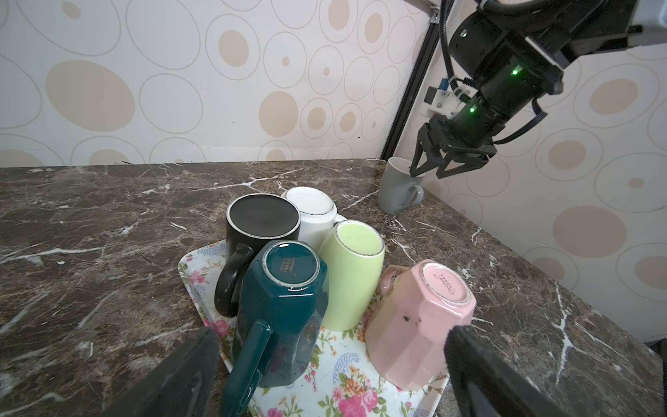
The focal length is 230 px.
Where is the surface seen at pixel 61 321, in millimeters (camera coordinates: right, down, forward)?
(-253, 100, 218)

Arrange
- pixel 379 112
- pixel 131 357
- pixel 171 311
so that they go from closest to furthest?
pixel 131 357
pixel 171 311
pixel 379 112

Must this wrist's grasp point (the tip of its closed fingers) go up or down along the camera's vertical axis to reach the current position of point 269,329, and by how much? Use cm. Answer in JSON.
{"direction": "down", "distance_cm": 3.4}

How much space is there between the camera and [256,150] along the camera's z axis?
60.0 centimetres

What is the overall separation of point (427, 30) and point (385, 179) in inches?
19.39

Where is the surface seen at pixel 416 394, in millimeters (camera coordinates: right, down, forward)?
(90, 183, 244)

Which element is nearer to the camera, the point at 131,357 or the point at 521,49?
the point at 131,357

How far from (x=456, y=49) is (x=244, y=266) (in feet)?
1.223

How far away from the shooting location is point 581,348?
0.359m

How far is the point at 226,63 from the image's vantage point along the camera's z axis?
470 millimetres

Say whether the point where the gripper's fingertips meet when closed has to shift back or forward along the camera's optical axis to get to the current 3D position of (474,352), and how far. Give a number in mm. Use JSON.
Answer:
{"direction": "back", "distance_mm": 18}

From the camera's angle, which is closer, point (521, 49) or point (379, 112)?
point (521, 49)

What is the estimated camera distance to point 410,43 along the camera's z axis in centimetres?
67.7

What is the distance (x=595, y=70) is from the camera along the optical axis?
456 mm

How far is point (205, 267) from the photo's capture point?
0.982ft

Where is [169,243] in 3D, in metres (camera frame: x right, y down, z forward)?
(-0.220, 0.045, 0.318)

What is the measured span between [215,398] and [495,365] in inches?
9.04

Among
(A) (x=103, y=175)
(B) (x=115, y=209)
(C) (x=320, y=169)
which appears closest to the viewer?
(B) (x=115, y=209)

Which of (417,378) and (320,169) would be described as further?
(320,169)

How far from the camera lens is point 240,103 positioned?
20.57 inches

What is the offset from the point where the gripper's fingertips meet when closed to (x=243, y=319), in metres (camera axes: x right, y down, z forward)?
(-0.069, 0.033, 0.090)

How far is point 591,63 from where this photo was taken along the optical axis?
0.459 m

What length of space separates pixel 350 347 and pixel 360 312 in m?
0.038

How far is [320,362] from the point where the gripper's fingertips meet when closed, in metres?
0.181

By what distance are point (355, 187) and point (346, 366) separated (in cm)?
40.1

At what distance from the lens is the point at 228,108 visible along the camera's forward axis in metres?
0.515

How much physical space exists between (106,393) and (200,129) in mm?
447
